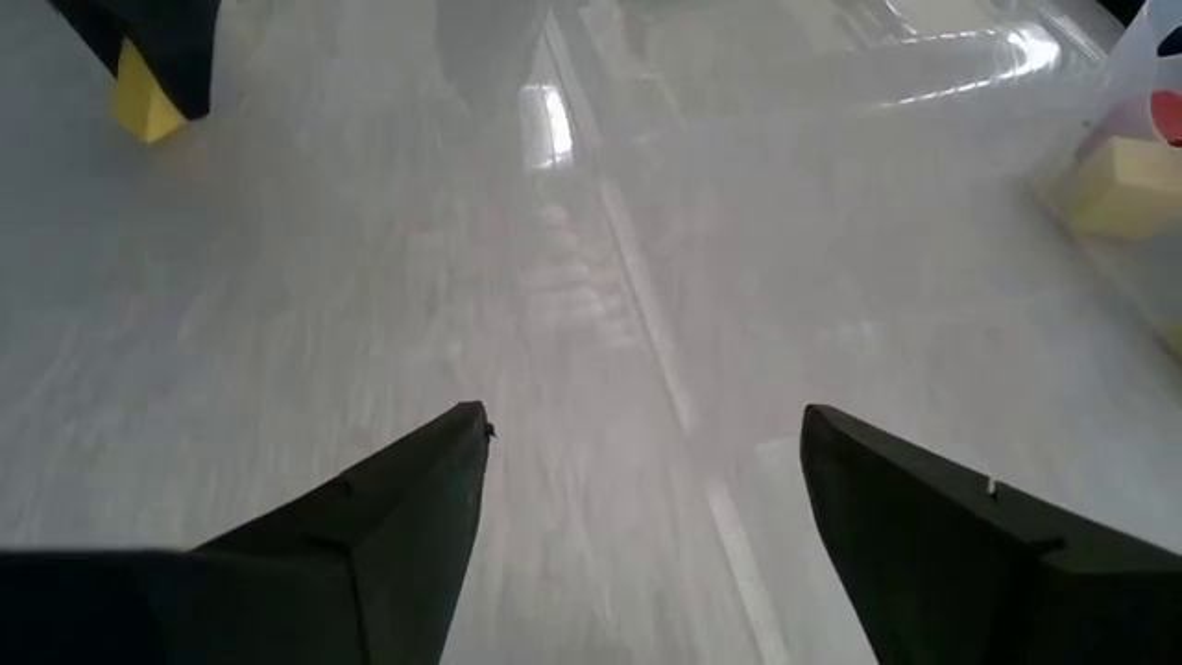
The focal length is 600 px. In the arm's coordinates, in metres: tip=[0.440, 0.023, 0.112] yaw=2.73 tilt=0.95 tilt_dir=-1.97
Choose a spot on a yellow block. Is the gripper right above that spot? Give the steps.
Yellow block: at (1121, 191)
Where the gripper would land: (628, 573)
Gap right in the image ≈ 0.216 m
Gap up in the image ≈ 0.148 m
Image right, in the arm's axes = (cos(yaw), sin(yaw)) = (cos(2.73), sin(2.73)) = (-0.916, 0.400)
Image up, in the arm's axes = (-sin(yaw), cos(yaw)) = (-0.400, -0.916)
Move = gap right × image right + gap up × image up = 0.216 × (-0.916, 0.400) + 0.148 × (-0.400, -0.916) = (-0.257, -0.049) m
New position = tip + move = (0.440, 0.023) + (-0.257, -0.049) = (0.183, -0.026) m
Length of the move = √((-0.257)² + (-0.049)²) = 0.262 m
Lined up (within 0.02 m)? 0.262 ≥ 0.02, so no
